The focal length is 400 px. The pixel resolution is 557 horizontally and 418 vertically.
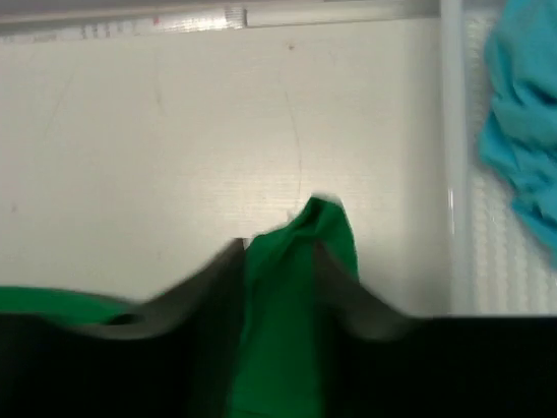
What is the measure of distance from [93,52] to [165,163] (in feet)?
0.45

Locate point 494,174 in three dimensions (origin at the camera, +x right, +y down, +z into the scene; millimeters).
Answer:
(181, -29, 324)

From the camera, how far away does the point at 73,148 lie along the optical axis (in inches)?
15.09

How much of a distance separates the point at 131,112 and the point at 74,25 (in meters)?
0.11

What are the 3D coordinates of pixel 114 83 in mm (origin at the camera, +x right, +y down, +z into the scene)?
(-157, -120, 384)

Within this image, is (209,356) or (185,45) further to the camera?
(185,45)

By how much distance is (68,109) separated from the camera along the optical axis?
15.28 inches

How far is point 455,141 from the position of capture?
0.24 meters

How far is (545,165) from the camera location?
0.28 meters

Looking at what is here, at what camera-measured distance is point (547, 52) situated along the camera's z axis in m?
0.24

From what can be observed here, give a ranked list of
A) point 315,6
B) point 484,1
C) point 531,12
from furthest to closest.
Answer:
point 315,6, point 484,1, point 531,12

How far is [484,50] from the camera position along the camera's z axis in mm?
327

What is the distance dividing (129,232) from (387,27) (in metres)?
0.30

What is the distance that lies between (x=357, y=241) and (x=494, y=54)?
6.96 inches

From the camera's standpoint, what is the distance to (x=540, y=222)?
0.30 meters

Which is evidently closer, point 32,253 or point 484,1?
point 484,1

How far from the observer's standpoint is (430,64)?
344 millimetres

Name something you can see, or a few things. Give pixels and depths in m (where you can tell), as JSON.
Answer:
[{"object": "green cloth", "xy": [295, 300]}, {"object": "worktop", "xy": [172, 126], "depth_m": 0.372}]
